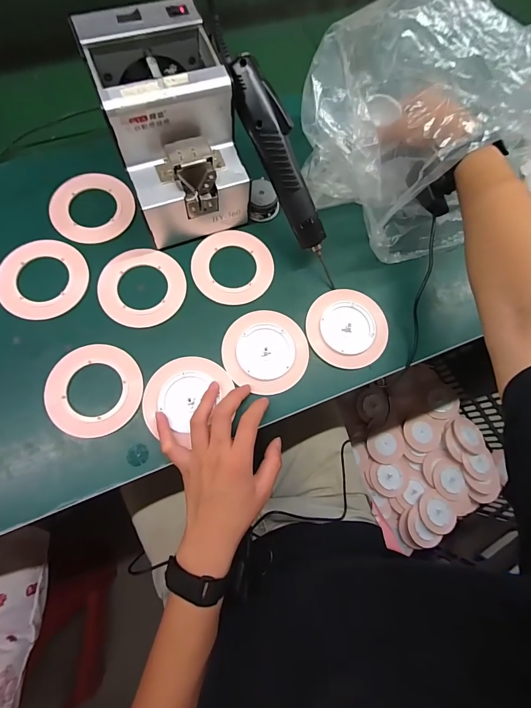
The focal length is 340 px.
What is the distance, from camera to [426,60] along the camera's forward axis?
0.339 metres

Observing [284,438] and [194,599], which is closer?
[194,599]

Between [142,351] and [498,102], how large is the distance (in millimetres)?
452

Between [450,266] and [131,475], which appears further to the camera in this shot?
[450,266]

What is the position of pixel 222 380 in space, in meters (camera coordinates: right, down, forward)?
(-0.050, 0.031, 0.397)

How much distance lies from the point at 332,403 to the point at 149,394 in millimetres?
358

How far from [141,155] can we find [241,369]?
0.832 feet

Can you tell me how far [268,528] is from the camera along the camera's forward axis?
1.695 feet

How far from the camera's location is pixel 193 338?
0.409m

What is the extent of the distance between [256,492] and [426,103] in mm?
398

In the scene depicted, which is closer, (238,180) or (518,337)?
(518,337)

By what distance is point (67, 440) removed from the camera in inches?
14.49

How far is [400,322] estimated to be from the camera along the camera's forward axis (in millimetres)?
440

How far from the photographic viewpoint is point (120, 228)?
1.435 feet

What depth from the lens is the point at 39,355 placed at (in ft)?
1.275

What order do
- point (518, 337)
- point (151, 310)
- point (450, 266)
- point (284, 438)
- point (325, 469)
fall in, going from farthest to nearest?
1. point (284, 438)
2. point (325, 469)
3. point (450, 266)
4. point (151, 310)
5. point (518, 337)

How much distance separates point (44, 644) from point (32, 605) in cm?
31.0

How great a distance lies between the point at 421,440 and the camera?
0.917 m

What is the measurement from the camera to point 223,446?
13.62 inches

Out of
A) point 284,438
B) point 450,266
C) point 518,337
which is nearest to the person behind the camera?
point 518,337

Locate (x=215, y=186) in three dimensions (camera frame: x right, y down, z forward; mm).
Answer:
(-55, -183, 374)

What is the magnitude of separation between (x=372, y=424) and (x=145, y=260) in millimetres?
725

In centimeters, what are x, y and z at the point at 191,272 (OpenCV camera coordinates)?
(-9.2, -10.2, 42.9)
